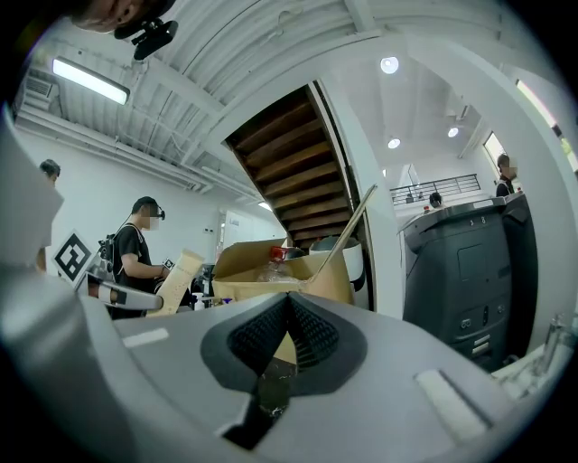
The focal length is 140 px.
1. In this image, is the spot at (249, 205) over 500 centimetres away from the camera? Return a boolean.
false
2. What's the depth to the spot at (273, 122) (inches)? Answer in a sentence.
From the lens, the spot at (273, 122) is about 52.8 inches away.
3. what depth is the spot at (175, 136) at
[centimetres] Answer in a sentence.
The estimated depth of the spot at (175, 136) from the camera is 144.1 centimetres.
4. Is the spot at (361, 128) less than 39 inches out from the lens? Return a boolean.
true
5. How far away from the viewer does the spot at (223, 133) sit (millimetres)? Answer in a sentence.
Relative to the camera, the spot at (223, 133) sits at a depth of 1373 millimetres.
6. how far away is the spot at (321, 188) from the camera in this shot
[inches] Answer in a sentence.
From the viewpoint of this photo, the spot at (321, 188) is 74.6 inches away.
